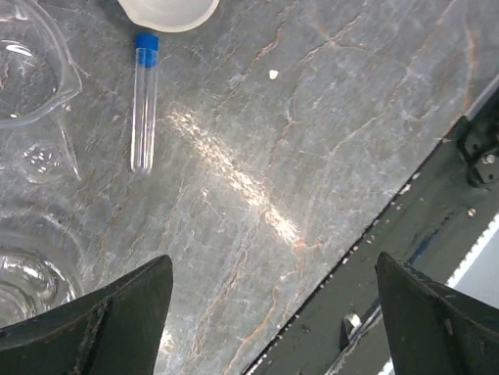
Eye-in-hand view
Question: To drag the blue cap at pixel column 148, row 41 away from the centre of the photo, which way should it be pulled, left or right?
Answer: Left

Question: If the small white dish at pixel column 160, row 5 must end up exactly halfway across the photo, which way does it travel, left or right?
Answer: Right

